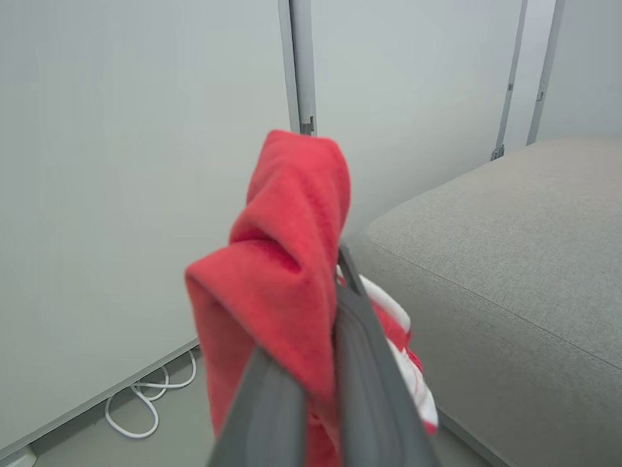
Query: Hey, which is nearer the camera, pixel (x=515, y=369) or pixel (x=412, y=163)?
Result: Pixel (x=515, y=369) is closest.
Query: Hey, which is nearer the camera, pixel (x=188, y=353) or pixel (x=555, y=34)?
Result: Pixel (x=188, y=353) is closest.
Query: Hey, which is nearer the camera, pixel (x=448, y=437) or pixel (x=319, y=109)?
Result: Pixel (x=448, y=437) is closest.
